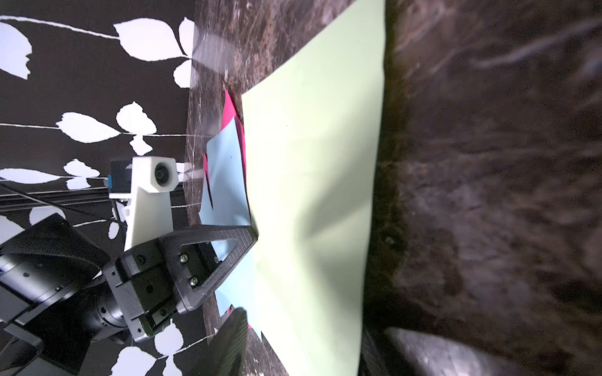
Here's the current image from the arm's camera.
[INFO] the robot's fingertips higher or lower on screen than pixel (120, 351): Higher.
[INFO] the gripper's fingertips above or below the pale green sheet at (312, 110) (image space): Below.
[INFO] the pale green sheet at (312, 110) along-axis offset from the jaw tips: 0.05 m.
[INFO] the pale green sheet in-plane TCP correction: Right: 0.01 m; up: 0.07 m.
